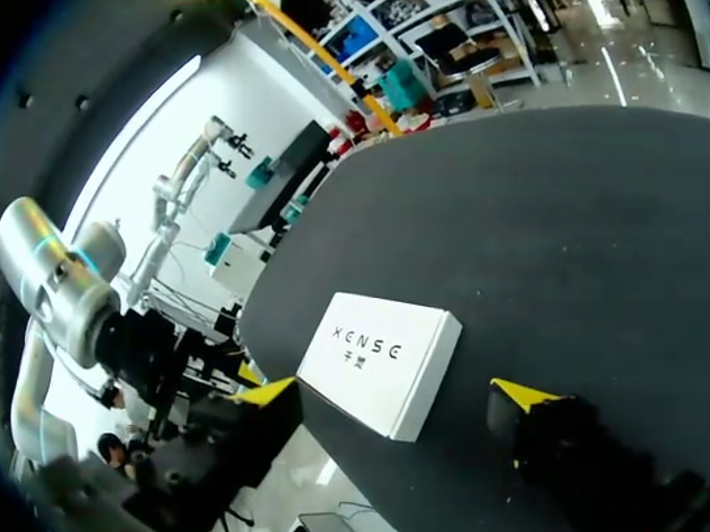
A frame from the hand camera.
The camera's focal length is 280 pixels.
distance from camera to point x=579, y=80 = 1309 millimeters
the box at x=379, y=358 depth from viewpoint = 293 millimeters
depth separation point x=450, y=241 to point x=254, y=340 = 280 millimeters
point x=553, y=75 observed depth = 1435 millimeters
